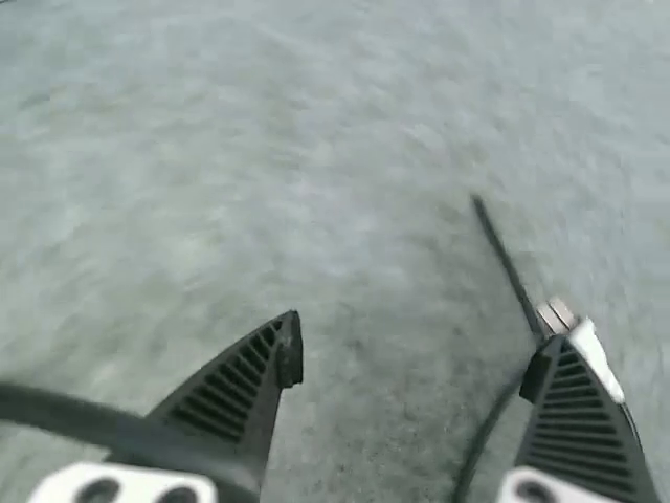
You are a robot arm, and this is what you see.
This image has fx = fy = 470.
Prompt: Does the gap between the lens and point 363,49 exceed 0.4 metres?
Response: no

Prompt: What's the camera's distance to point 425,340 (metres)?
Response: 0.229

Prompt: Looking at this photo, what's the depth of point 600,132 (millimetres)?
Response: 311

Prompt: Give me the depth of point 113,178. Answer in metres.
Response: 0.218

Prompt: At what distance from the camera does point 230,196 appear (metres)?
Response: 0.229

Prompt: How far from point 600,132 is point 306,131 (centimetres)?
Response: 19.8

